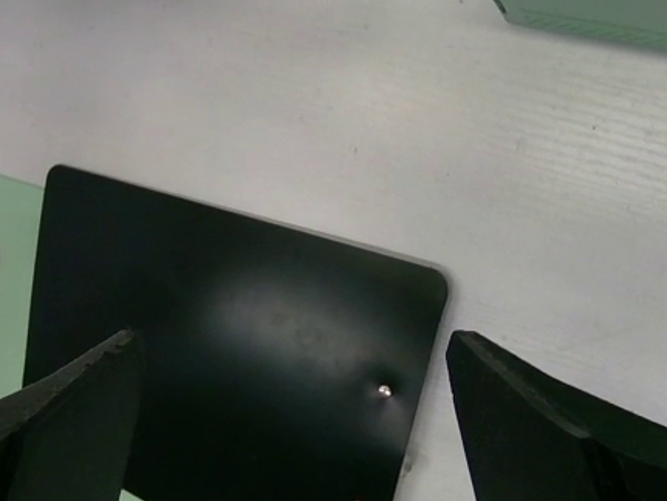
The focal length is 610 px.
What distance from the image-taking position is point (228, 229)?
377 mm

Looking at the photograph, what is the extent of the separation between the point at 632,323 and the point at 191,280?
0.830 ft

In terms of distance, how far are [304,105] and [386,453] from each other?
7.99 inches

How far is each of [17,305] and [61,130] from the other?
0.474ft

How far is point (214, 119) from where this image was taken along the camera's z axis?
0.38m

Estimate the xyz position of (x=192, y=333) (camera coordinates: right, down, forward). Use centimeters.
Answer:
(-9.2, 5.4, 39.3)

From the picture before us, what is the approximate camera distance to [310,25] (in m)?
0.35

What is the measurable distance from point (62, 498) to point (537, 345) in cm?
25.9

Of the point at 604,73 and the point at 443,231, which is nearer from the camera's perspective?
the point at 604,73

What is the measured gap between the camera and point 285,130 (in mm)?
360

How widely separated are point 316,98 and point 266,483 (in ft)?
0.77

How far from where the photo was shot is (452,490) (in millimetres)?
333

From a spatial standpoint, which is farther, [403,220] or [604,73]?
[403,220]

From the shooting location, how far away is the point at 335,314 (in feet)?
1.14

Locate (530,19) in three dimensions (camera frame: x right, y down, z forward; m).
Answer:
(0.091, -0.108, 0.288)

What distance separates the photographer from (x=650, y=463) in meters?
0.07

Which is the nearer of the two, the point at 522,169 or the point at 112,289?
the point at 522,169

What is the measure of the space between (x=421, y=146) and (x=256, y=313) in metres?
0.14

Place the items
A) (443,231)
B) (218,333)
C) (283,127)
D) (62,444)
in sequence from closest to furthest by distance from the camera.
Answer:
(62,444) → (443,231) → (283,127) → (218,333)

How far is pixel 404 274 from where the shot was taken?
33.0cm

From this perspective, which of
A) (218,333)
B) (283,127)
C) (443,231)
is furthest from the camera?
(218,333)

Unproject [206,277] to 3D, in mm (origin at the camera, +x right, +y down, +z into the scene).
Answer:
(-81, 17, 385)

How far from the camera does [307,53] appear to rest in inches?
13.79
